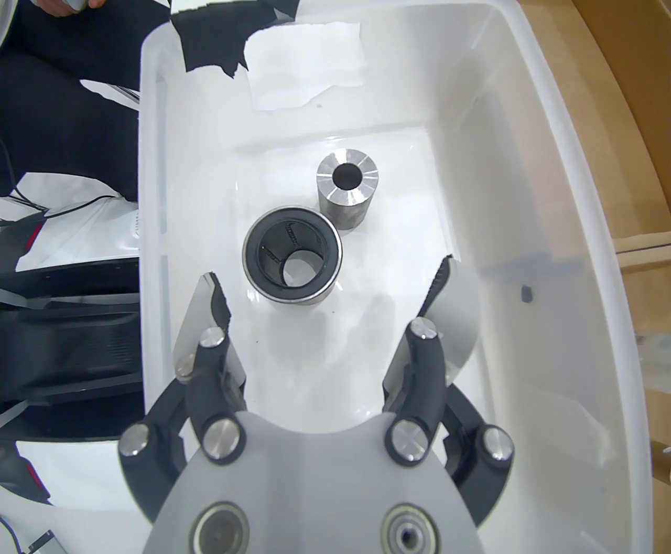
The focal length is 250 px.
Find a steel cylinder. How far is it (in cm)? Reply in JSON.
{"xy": [347, 195], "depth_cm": 15.0}
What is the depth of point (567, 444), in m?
0.116
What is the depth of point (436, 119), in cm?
19.7
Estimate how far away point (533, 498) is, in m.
0.143
